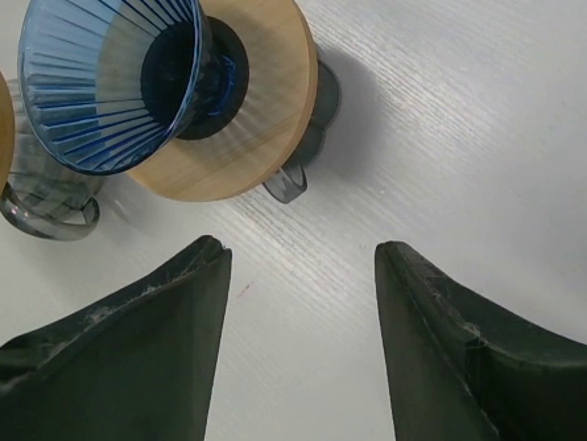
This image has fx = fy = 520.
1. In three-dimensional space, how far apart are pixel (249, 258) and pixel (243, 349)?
About 0.061 m.
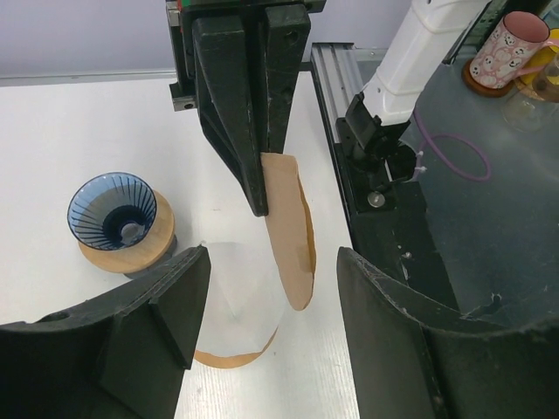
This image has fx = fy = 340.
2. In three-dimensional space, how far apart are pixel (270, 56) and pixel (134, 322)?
About 0.141 m.
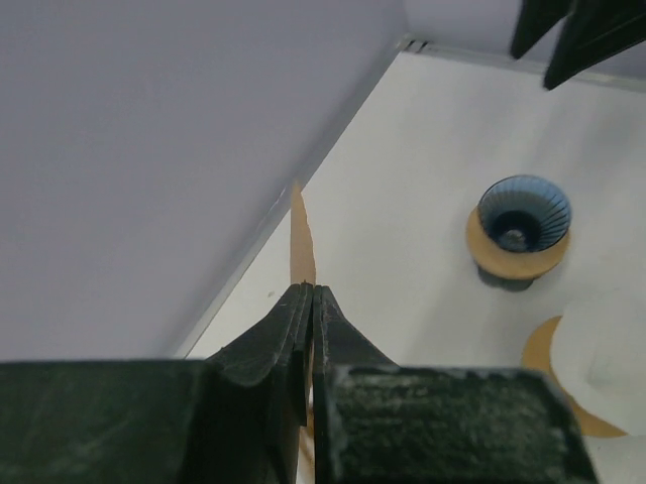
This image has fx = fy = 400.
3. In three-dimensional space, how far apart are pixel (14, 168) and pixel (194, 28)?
About 0.260 m.
